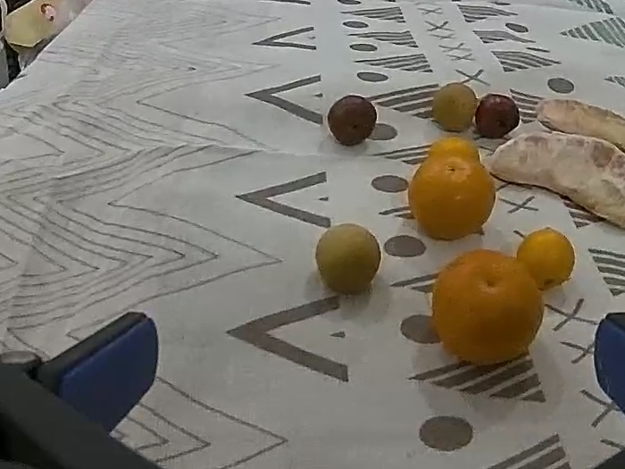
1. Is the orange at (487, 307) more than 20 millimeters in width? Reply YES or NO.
YES
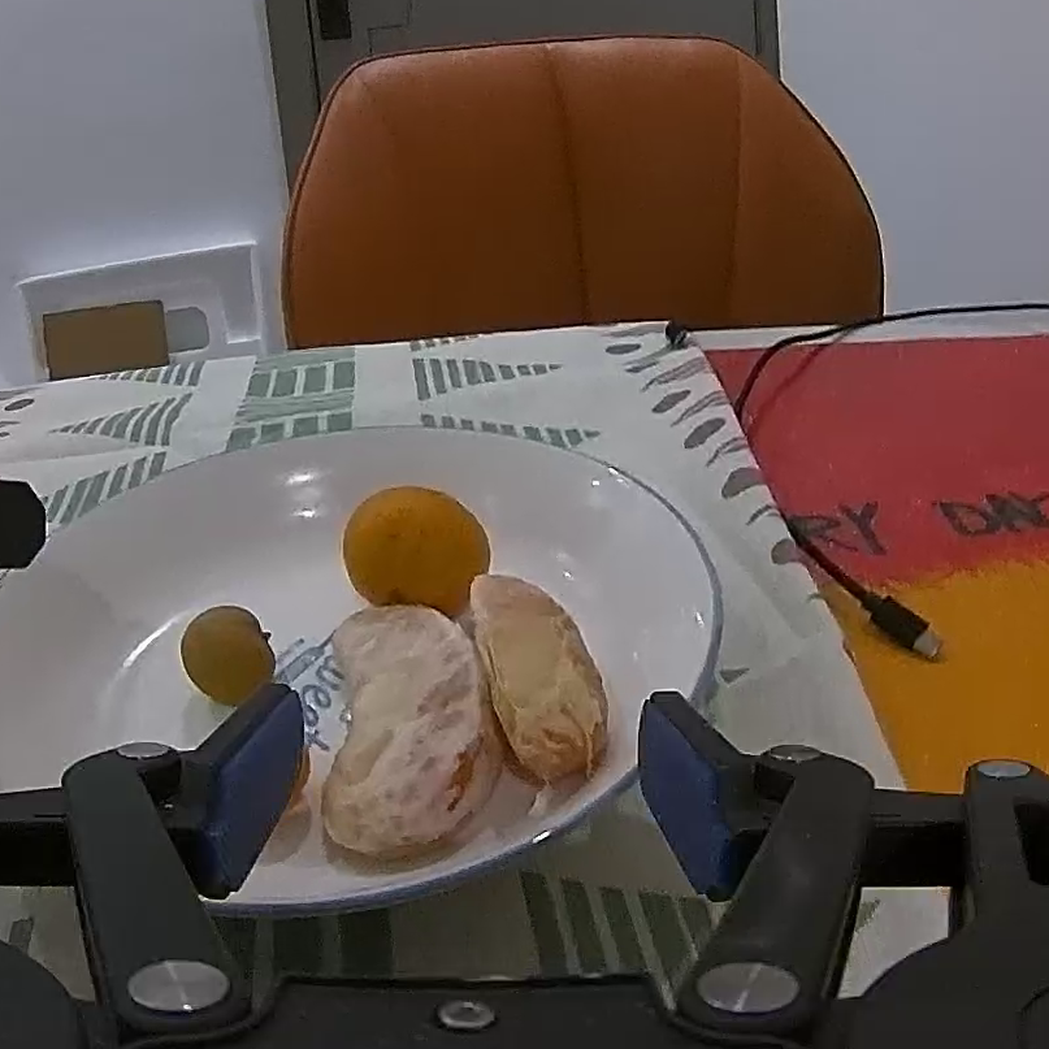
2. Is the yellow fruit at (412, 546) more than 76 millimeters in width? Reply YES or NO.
NO
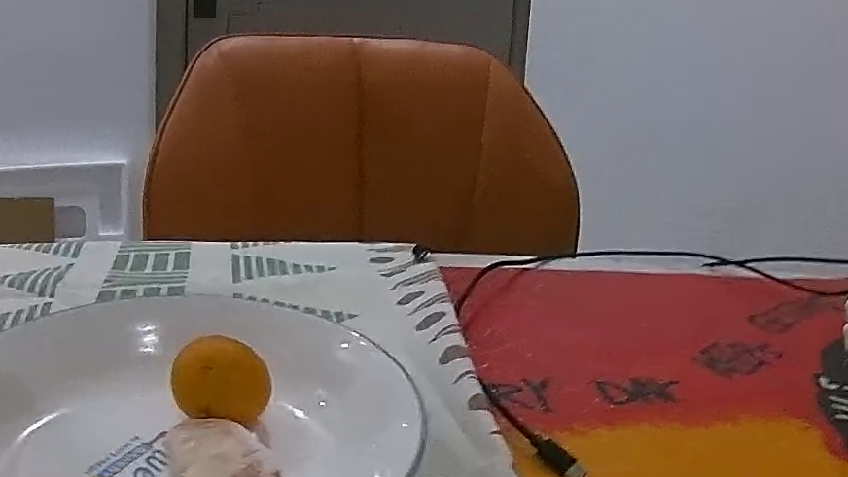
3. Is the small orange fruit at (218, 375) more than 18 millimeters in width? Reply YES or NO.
YES
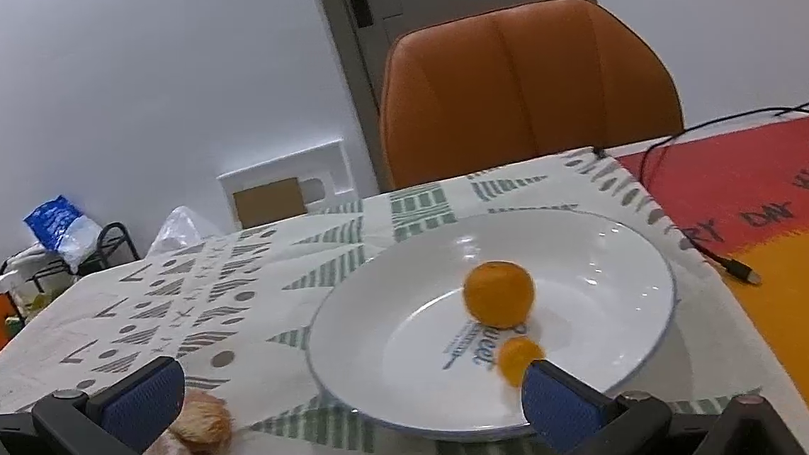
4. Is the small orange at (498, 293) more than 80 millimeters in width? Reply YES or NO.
NO
